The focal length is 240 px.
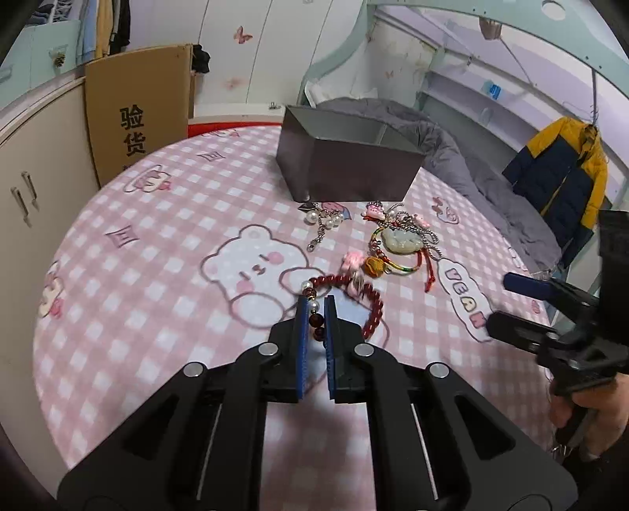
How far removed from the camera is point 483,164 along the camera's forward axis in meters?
1.133

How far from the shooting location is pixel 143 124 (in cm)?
68.8

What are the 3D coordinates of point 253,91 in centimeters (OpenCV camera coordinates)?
(-43.0, -102.7, 138.5)

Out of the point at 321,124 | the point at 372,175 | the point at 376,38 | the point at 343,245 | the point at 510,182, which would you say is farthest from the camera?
the point at 376,38

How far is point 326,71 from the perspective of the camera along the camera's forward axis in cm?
143.2

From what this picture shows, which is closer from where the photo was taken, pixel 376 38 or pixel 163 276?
pixel 163 276

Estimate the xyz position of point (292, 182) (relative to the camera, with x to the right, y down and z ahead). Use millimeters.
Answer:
(-23, -57, 229)

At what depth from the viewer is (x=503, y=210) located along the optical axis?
0.892 m

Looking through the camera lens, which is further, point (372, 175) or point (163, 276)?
point (372, 175)

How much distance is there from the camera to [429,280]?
0.195m

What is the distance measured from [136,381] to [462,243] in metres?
0.331

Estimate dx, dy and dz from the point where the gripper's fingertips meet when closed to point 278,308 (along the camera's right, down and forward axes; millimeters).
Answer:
(-23, 7, 18)

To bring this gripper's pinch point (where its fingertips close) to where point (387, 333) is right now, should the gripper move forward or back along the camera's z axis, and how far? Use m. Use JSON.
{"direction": "forward", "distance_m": 0.022}

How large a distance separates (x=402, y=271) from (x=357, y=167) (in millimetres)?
104

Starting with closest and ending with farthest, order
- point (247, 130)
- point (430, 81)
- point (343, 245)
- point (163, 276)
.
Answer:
point (163, 276)
point (343, 245)
point (247, 130)
point (430, 81)

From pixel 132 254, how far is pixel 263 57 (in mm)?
1643

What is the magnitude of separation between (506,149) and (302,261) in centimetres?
188.8

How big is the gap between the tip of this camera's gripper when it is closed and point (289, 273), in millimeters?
45

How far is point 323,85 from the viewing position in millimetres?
1506

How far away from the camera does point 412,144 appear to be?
0.254 metres

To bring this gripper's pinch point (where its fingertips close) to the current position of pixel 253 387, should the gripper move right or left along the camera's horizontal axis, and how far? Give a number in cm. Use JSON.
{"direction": "left", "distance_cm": 1.8}

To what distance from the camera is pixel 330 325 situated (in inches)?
3.77

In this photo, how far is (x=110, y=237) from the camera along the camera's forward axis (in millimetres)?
142

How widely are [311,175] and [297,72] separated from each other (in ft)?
5.378

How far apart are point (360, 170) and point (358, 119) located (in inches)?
4.02

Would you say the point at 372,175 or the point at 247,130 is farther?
the point at 247,130

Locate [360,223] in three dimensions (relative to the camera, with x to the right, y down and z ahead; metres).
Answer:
(0.042, -0.019, 0.231)
